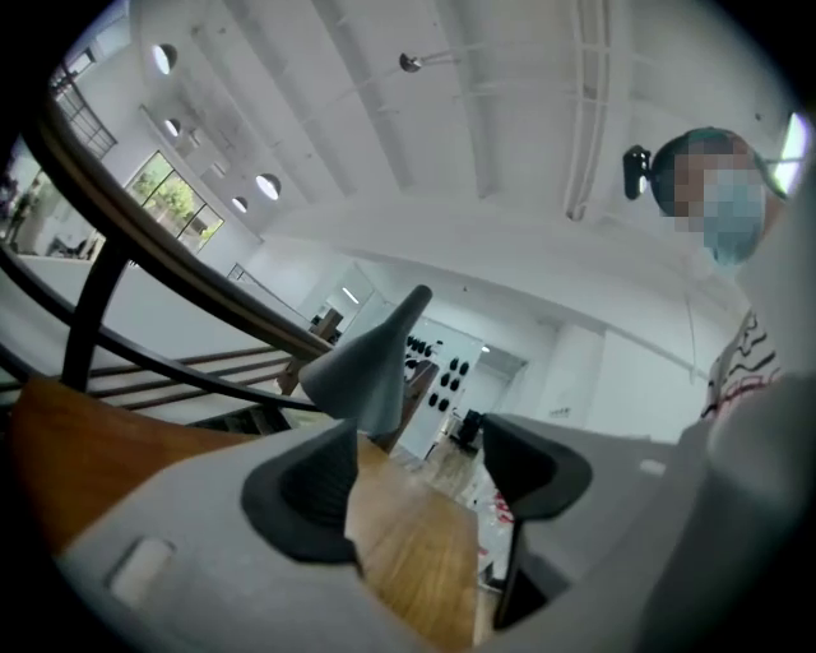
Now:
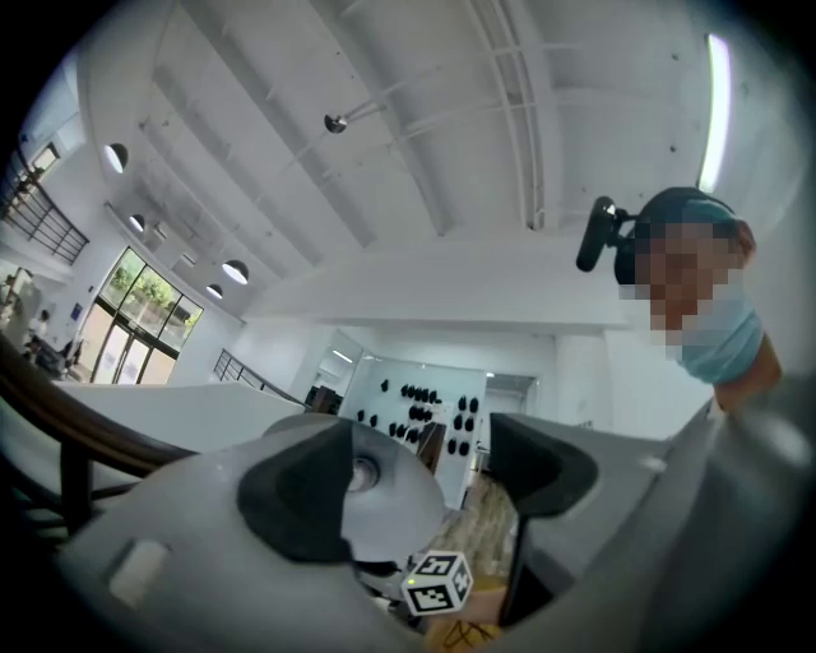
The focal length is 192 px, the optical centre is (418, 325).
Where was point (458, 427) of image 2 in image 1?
[443, 384]
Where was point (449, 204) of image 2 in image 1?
[498, 170]
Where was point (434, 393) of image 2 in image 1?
[430, 347]
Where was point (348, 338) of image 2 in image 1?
[363, 275]
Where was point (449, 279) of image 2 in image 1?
[478, 241]
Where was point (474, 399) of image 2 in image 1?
[466, 364]
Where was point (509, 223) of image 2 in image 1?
[551, 207]
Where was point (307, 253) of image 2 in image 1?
[342, 183]
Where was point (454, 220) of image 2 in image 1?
[499, 186]
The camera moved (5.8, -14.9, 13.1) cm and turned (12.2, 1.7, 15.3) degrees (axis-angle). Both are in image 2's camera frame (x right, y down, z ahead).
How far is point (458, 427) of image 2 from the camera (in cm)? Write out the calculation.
In image 1: (443, 384)
Lens distortion: too large to triangulate
Depth by eye ≈ 357.0 cm
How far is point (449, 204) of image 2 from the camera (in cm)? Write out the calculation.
In image 1: (498, 170)
Lens distortion: too large to triangulate
Depth by eye ≈ 268.3 cm
